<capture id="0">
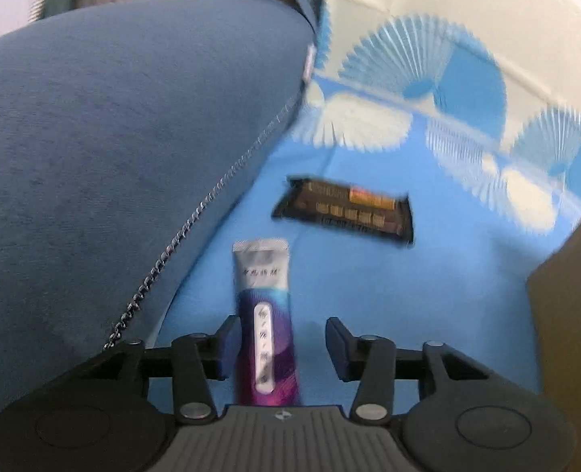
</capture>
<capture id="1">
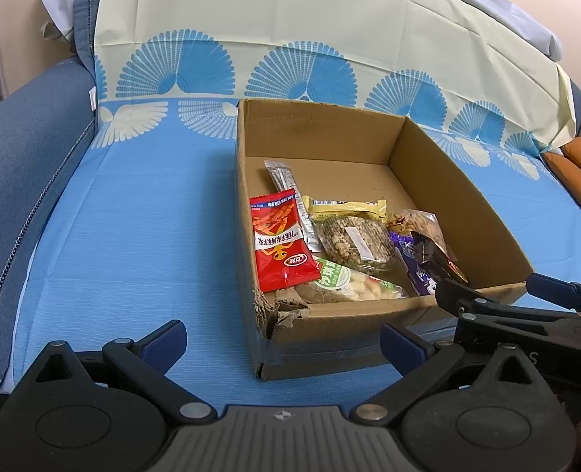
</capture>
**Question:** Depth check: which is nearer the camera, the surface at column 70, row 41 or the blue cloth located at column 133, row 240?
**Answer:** It's the blue cloth located at column 133, row 240.

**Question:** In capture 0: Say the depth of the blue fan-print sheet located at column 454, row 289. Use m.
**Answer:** 0.225 m.

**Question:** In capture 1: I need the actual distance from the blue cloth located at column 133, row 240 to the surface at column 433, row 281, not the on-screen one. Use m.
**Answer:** Roughly 0.366 m.

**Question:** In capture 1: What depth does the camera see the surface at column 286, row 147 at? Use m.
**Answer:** Its depth is about 0.471 m.

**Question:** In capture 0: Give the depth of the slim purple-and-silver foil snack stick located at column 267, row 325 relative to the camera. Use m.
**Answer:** Depth: 0.148 m.

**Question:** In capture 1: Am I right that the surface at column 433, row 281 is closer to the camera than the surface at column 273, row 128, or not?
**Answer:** Yes

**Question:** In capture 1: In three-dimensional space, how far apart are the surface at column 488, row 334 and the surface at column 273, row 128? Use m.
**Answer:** About 0.413 m apart.

